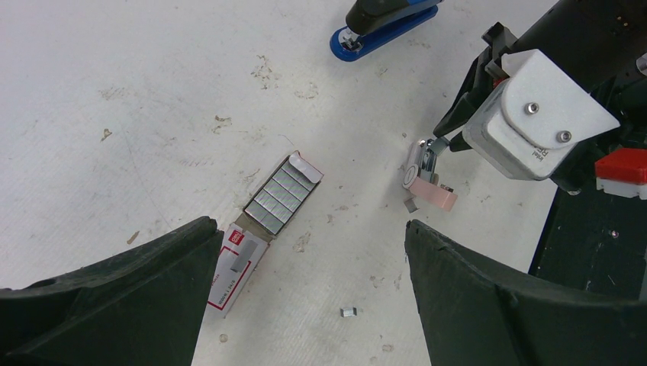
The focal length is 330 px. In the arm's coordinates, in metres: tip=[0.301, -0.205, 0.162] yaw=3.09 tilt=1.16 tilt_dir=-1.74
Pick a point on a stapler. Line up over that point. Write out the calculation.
Stapler: at (381, 19)
Going straight down, the gripper lands at: (273, 248)
Error right in the picture: about 0.086 m
Error up in the picture: about 0.213 m
Picture right, in the arm's axes = (cos(yaw), sin(yaw)) = (cos(3.09), sin(3.09)) = (-0.999, 0.052)
Picture up, in the arm's axes = (-sin(yaw), cos(yaw)) = (-0.052, -0.999)
Move = error right * picture right + error up * picture up = 0.086 * (-0.999, 0.052) + 0.213 * (-0.052, -0.999) = (-0.097, -0.208) m
Goal = tip + move = (0.301, -0.205) + (-0.097, -0.208) = (0.204, -0.413) m
Length of the move = sqrt((-0.097)^2 + (-0.208)^2) = 0.230 m
Lined up to begin with (within 0.02 m)? 0.230 >= 0.02, so no
